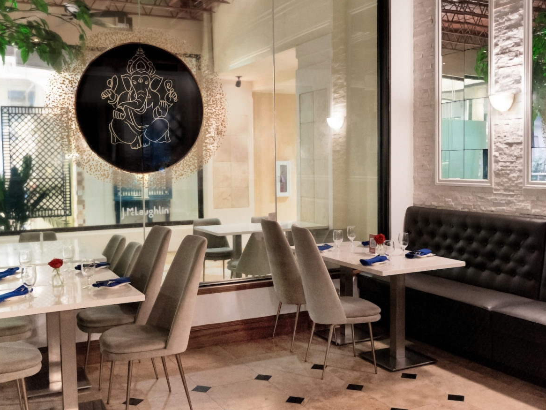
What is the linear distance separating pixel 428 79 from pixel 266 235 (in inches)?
86.3

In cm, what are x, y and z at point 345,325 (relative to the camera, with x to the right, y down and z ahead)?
(59, 99, 477)

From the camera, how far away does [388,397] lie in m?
3.59

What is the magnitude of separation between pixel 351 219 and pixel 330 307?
1.58 meters

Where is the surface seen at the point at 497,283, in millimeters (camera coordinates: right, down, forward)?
(1695, 592, 4384)

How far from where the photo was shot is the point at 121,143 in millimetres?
4354

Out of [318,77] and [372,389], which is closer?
[372,389]

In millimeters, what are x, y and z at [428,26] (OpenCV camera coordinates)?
(1406, -1616, 5168)

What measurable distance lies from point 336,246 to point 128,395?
1.92 meters

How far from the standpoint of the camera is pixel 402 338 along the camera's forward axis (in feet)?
13.7

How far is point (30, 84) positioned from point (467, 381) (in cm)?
362

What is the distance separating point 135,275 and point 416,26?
3398mm

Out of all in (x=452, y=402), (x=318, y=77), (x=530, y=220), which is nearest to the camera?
(x=452, y=402)

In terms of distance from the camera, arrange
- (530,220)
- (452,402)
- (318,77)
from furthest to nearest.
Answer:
(318,77), (530,220), (452,402)

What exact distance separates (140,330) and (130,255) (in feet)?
2.96

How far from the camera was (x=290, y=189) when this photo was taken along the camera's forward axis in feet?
16.2

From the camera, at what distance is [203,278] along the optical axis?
15.5 feet

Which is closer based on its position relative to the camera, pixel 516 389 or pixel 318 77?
pixel 516 389

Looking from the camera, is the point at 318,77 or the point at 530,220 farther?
the point at 318,77

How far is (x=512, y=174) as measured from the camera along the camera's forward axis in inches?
174

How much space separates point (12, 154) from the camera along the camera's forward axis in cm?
404

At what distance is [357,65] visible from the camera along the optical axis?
5256 millimetres

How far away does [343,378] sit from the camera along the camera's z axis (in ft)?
12.8
